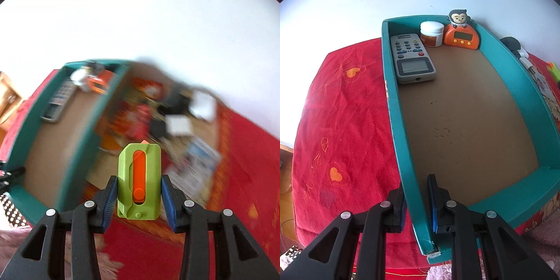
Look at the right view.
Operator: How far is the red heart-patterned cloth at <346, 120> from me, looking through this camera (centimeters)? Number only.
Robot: 15.6
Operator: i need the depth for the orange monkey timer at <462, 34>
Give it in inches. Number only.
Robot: 6.9
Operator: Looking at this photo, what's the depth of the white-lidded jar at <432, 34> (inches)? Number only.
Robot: 6.7
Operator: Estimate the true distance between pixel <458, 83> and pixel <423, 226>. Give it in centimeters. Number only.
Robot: 17.8
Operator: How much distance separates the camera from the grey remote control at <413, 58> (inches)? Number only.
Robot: 6.7
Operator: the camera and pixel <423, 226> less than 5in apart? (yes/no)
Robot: yes
